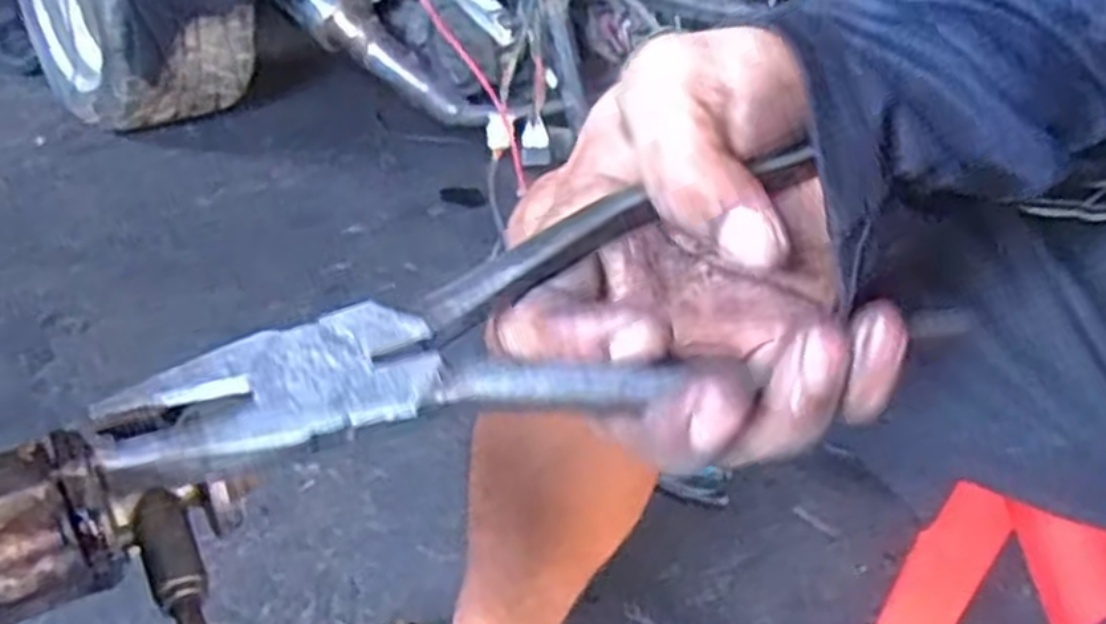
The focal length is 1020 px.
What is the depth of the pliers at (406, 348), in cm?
23.9
